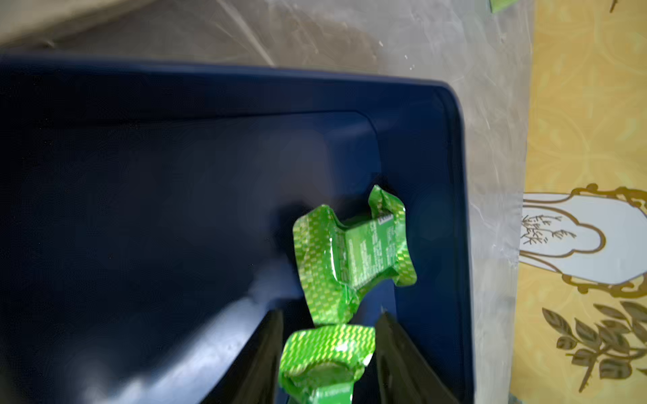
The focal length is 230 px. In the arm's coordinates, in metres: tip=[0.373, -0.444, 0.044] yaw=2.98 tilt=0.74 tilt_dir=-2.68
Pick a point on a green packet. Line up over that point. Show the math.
Green packet: pixel (347, 257)
Spot straight below the gripper: (286, 291)
Error right in the picture: about 0.024 m
Error up in the picture: about 0.018 m
Picture right, in the arm's axes = (cos(yaw), sin(yaw)) = (cos(2.98), sin(2.98)) = (-0.987, 0.161)
Picture up, in the arm's axes = (-sin(yaw), cos(yaw)) = (-0.161, -0.987)
Move = error right * picture right + error up * picture up = 0.024 * (-0.987, 0.161) + 0.018 * (-0.161, -0.987) = (-0.027, -0.014) m
Goal = tip + move = (0.373, -0.444) + (-0.027, -0.014) = (0.346, -0.458) m
Distance to move = sqrt((-0.027)^2 + (-0.014)^2) = 0.030 m
Already lined up (within 0.02 m)? 0.030 >= 0.02, so no
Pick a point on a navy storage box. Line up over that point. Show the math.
Navy storage box: pixel (167, 167)
Spot straight below the gripper: (286, 291)
Error right in the picture: about -0.052 m
Error up in the picture: about 0.062 m
Picture right, in the arm's axes = (cos(yaw), sin(yaw)) = (cos(2.98), sin(2.98)) = (-0.987, 0.161)
Picture up, in the arm's axes = (-sin(yaw), cos(yaw)) = (-0.161, -0.987)
Move = error right * picture right + error up * picture up = -0.052 * (-0.987, 0.161) + 0.062 * (-0.161, -0.987) = (0.041, -0.070) m
Goal = tip + move = (0.373, -0.444) + (0.041, -0.070) = (0.414, -0.514) m
Distance to move = sqrt(0.041^2 + (-0.070)^2) = 0.081 m
Already lined up (within 0.02 m)? 0.081 >= 0.02, so no
